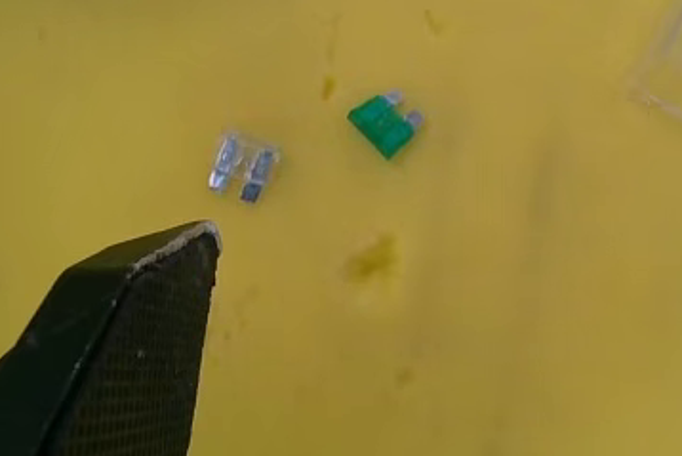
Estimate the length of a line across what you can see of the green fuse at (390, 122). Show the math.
Real size ≈ 1.6 cm
Opposite edges: (369, 101), (408, 140)
Apparent size = √((408 − 369)² + (140 − 101)²) = 55 px
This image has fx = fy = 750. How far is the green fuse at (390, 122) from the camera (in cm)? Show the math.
Distance = focal length × real size ÷ apparent size = 750 × 1.6 ÷ 55 = 21.8 cm
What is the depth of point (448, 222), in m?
0.22
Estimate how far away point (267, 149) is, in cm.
21.4
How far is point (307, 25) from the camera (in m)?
0.23
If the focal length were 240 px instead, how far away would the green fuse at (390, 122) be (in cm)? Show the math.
Distance = focal length × real size ÷ apparent size = 240 × 1.6 ÷ 55 = 7.0 cm
